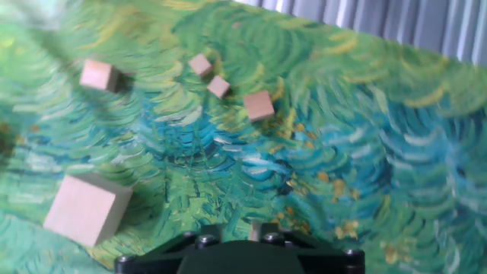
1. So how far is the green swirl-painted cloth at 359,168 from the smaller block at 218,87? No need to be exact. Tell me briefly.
About 201 mm, straight-line.
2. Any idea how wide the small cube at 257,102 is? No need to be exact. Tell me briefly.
29 mm, roughly.
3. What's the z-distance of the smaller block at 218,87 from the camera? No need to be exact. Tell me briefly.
Roughly 415 mm from the viewpoint.
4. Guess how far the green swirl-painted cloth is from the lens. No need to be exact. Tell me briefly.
Estimated at 427 mm.
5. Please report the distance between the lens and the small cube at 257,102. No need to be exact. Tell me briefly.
404 mm from the camera.
